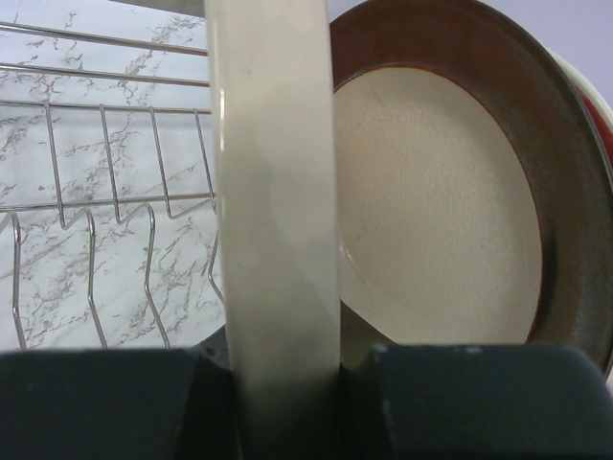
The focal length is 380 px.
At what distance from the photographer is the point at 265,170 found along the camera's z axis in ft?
0.207

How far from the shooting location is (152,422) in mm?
34

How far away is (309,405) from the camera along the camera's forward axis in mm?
66

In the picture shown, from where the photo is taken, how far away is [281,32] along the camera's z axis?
0.209ft

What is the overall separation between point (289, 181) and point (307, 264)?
15 millimetres

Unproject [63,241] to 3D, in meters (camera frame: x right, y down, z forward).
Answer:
(-0.152, 0.006, 0.234)

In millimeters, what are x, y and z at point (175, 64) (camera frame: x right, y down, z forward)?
(-100, -128, 287)

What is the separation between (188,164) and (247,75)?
0.764 ft

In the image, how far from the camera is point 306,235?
0.064 meters

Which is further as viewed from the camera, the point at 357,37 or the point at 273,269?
the point at 357,37

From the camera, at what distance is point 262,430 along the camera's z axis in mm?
65

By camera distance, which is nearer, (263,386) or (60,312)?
(263,386)

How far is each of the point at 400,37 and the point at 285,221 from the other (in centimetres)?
13.7

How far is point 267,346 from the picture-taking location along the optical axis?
6.4 centimetres

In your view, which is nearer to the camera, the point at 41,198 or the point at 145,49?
the point at 41,198

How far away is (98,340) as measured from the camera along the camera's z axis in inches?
9.26

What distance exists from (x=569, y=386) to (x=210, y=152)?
0.284 metres

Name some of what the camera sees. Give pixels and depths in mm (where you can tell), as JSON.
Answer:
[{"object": "cream-pink plate", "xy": [273, 192], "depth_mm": 63}, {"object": "red-orange plate", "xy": [600, 105]}]
